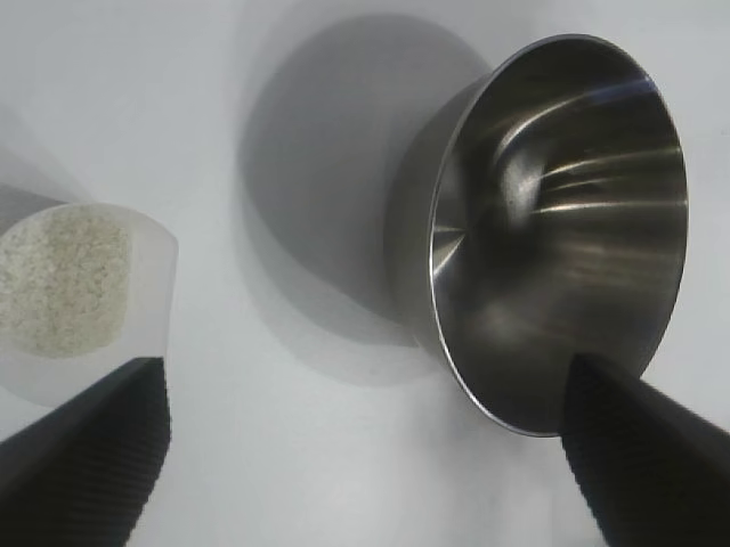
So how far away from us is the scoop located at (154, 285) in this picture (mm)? It's about 278 mm away.
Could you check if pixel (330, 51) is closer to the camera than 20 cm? no
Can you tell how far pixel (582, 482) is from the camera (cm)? It's 11.7 cm away.
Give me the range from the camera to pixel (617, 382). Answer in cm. Depth: 10.5 cm.
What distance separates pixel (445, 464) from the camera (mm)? It's about 391 mm away.
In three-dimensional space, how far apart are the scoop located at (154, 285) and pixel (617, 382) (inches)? It comes to 8.9 in.
